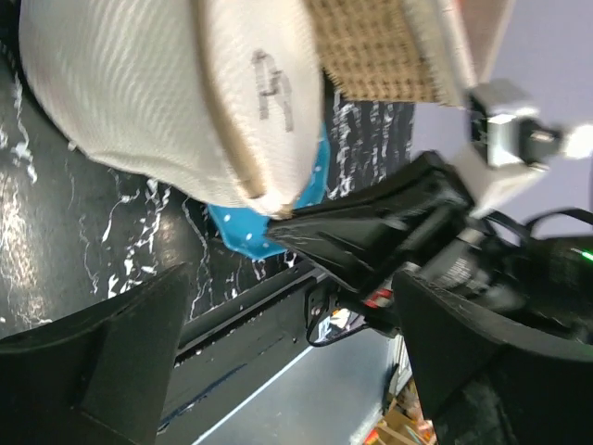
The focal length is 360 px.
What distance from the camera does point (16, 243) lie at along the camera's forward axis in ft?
0.815

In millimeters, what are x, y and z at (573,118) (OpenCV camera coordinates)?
(465, -182, 604)

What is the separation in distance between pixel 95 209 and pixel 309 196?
262 millimetres

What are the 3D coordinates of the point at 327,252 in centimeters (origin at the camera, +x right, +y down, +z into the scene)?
(2.1, 1.9, 25.7)

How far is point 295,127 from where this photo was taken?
252 millimetres

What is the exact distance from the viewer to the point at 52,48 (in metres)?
0.195

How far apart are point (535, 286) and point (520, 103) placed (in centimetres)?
11.7

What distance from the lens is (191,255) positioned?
0.369 metres

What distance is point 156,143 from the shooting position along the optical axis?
0.658ft

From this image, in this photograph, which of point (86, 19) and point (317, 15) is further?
point (317, 15)

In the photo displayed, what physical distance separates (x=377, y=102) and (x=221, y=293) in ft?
1.300

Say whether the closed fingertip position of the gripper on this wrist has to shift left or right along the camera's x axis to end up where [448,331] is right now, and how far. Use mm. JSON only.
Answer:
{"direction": "right", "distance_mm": 41}

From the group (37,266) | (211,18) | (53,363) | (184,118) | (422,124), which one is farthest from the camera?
(422,124)

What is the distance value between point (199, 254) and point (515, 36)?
64.6 cm

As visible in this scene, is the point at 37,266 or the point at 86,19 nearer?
the point at 86,19

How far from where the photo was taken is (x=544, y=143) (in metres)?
0.193

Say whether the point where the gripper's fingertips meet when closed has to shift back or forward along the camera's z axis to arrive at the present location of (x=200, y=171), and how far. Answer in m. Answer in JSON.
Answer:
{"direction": "forward", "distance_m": 0.049}

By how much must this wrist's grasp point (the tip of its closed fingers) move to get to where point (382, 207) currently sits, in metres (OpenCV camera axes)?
(0.056, -0.031, 0.084)

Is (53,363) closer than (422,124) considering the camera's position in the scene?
Yes

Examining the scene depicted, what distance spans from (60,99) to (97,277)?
0.146 metres

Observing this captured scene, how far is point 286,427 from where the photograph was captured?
1.982 feet

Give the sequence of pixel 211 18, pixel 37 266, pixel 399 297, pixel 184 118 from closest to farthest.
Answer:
pixel 399 297, pixel 211 18, pixel 184 118, pixel 37 266

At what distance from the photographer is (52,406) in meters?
0.065

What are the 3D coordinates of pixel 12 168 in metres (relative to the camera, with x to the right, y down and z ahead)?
(-0.189, -0.038, 0.237)

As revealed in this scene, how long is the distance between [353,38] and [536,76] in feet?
1.410

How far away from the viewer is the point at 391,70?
1.364 ft

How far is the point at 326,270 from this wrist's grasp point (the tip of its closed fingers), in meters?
0.114
